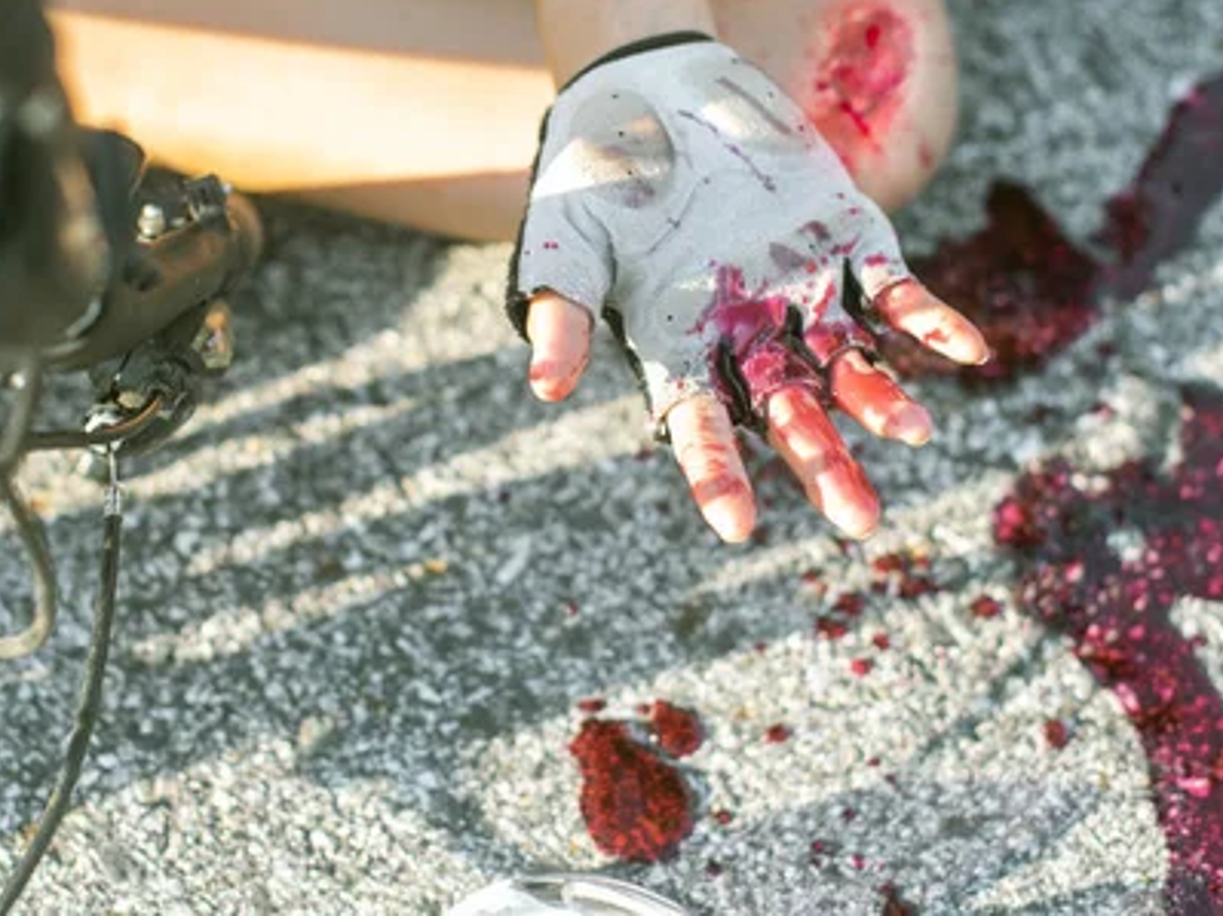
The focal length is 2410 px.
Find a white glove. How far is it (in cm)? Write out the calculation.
Position in the image: (700, 225)
Edge pixels: (565, 90), (832, 356)
Apparent span = √((832 − 565)² + (356 − 90)²) = 377 px
Physical span ≈ 11.5 cm
Distance from the camera = focal length × physical span ÷ apparent span = 2410 × 11.5 ÷ 377 = 73.5 cm
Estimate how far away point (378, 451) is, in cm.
83.3
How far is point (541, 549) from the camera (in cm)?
81.0
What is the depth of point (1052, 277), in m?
0.859
